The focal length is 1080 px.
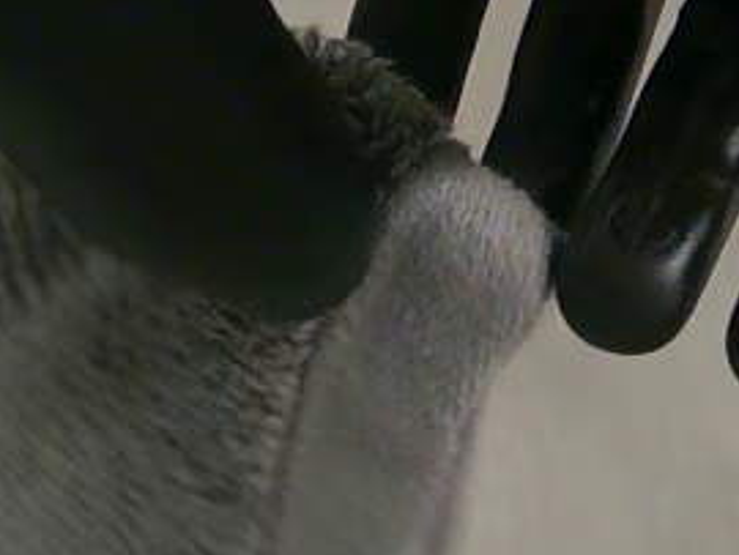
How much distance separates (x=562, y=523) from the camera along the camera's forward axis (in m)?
0.636

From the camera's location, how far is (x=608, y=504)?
2.049ft

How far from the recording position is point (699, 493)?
605mm

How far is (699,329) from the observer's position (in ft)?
1.936

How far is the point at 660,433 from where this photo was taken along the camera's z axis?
608 mm

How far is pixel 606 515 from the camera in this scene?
62.6 centimetres

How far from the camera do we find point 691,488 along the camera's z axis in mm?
606
